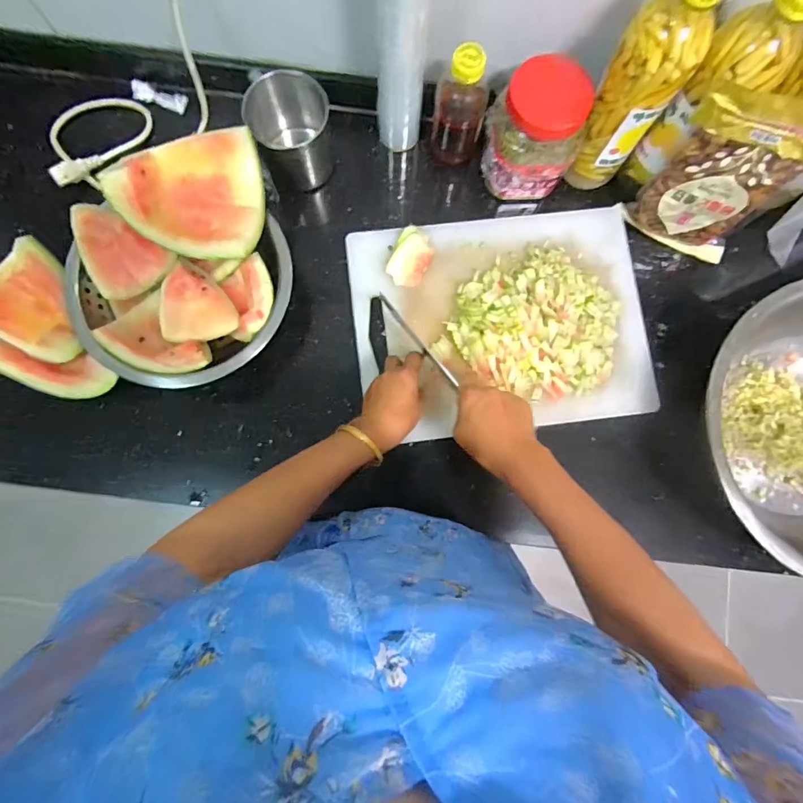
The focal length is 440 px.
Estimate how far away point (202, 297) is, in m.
0.551
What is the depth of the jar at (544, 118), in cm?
56.6
